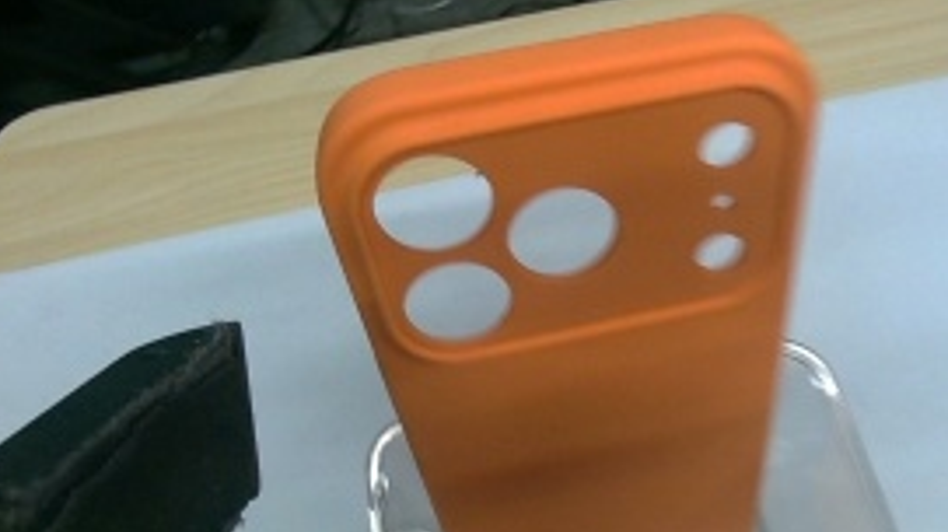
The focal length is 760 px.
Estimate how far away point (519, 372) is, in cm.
13.7
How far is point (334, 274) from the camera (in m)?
0.265
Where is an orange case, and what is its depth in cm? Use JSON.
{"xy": [585, 414], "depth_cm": 14.9}
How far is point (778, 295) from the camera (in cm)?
13.6
